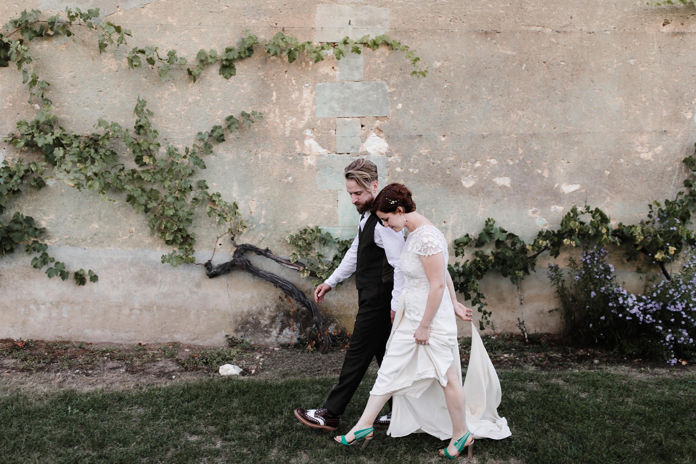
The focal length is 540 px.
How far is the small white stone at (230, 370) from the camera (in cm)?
409.0
